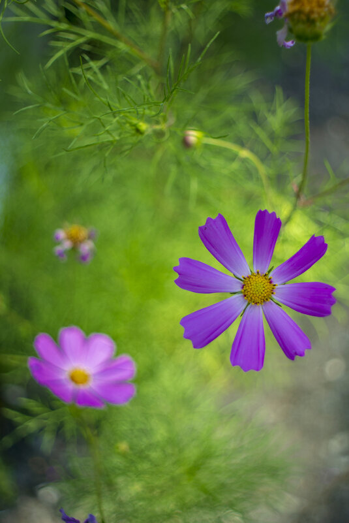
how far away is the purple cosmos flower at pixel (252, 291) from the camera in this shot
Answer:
From the lens, the purple cosmos flower at pixel (252, 291) is about 11.8 inches away.
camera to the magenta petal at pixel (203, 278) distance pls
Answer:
The range from the camera to the magenta petal at pixel (203, 278) is 11.1 inches.
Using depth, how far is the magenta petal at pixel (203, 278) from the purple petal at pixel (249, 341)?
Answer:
The 3D distance between the magenta petal at pixel (203, 278) and the purple petal at pixel (249, 341) comes to 1.2 inches.
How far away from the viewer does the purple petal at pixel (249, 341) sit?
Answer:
The picture puts the purple petal at pixel (249, 341) at a depth of 10.9 inches.
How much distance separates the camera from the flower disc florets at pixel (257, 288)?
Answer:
From where the picture was taken, the flower disc florets at pixel (257, 288) are about 11.8 inches away.
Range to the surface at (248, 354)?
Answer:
The estimated depth of the surface at (248, 354) from the camera is 10.8 inches.
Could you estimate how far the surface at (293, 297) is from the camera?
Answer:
The picture puts the surface at (293, 297) at a depth of 11.3 inches.
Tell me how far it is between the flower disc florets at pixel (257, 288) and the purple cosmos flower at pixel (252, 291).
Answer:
As the crow flies, the flower disc florets at pixel (257, 288) to the purple cosmos flower at pixel (252, 291) is 0.1 inches.
